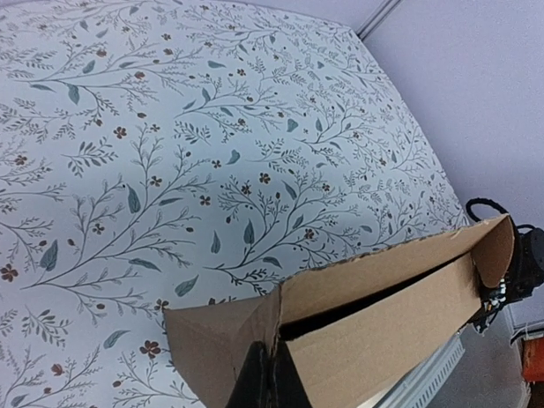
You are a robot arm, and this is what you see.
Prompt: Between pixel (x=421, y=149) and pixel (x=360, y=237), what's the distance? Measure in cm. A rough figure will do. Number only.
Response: 37

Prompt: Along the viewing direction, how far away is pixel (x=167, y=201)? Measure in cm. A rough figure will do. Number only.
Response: 33

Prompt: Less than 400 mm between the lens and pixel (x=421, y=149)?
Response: no

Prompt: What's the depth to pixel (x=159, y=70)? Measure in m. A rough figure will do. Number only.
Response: 0.39

